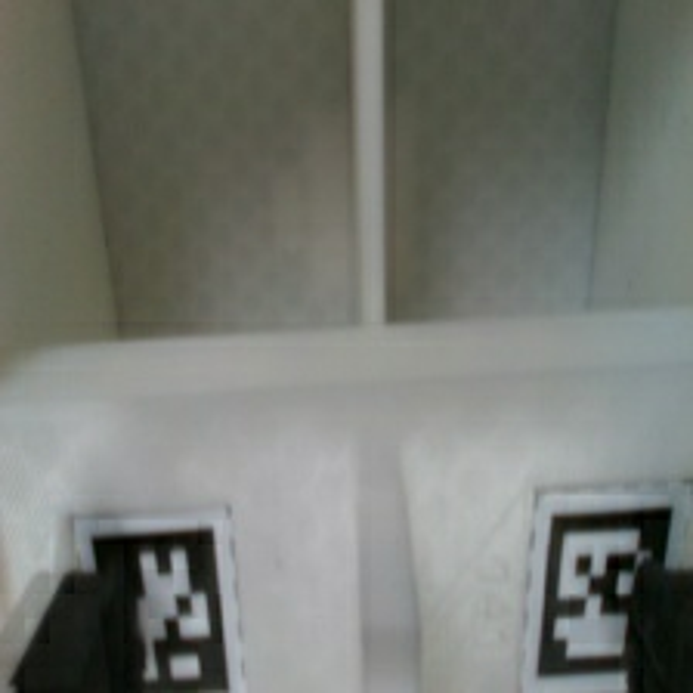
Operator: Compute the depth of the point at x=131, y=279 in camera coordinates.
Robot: 4.9 inches or so.
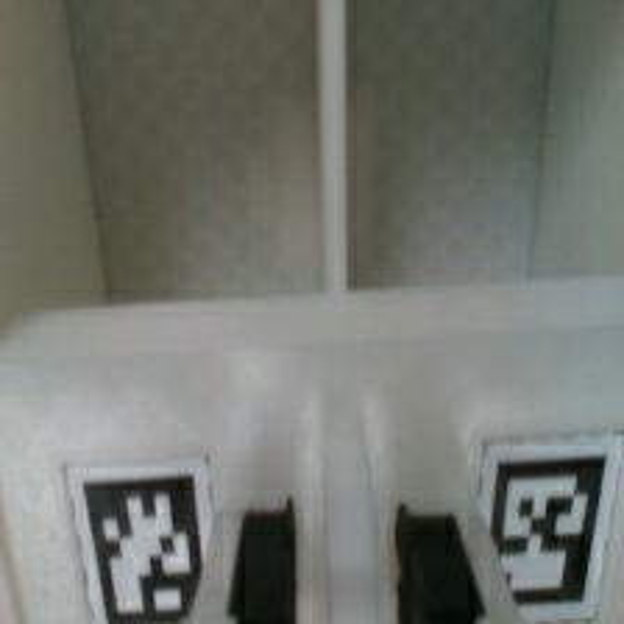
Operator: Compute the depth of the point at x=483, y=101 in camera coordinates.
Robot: 4.7 inches or so.
